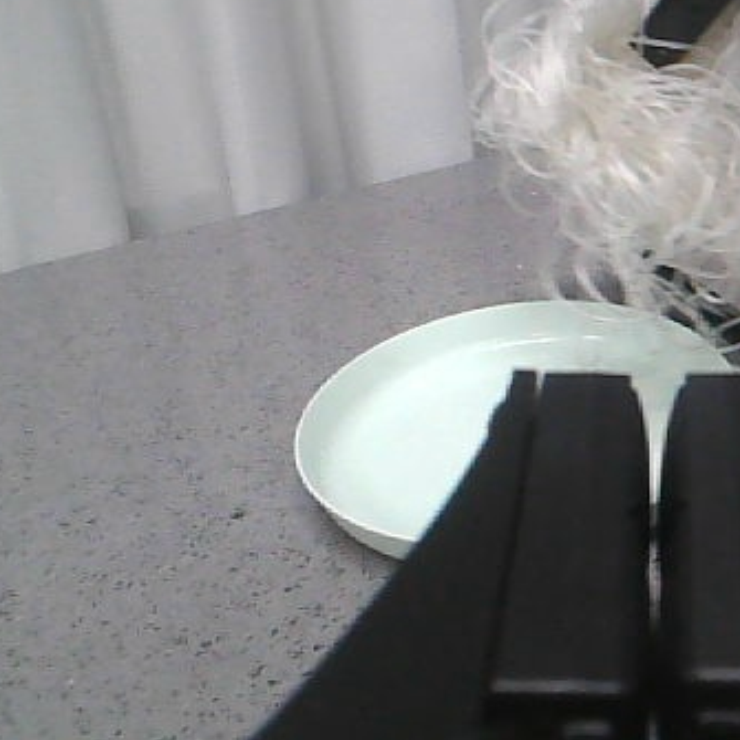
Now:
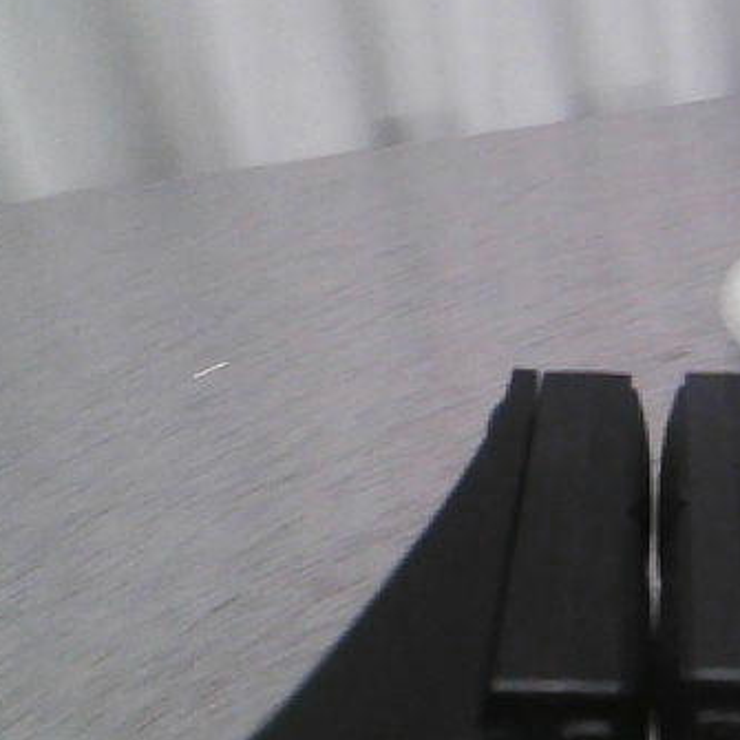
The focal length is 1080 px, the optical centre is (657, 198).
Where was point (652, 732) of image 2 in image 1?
on the gripper
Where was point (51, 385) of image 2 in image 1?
out of view
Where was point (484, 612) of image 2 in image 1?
on the gripper
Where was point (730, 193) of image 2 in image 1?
[298, 316]
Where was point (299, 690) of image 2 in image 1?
on the gripper
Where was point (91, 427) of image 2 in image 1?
out of view
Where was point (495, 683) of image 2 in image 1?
on the gripper
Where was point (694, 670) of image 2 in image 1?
on the gripper
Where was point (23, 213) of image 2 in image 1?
out of view
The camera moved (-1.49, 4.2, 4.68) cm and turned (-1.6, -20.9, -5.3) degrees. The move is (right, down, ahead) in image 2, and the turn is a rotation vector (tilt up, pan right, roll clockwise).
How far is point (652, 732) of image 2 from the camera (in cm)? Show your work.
In image 1: it moves with the camera, so can't triangulate
Depth by eye ≈ 7.7 cm
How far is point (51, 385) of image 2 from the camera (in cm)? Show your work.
In image 1: out of view, so can't triangulate
Depth by eye ≈ 45.4 cm
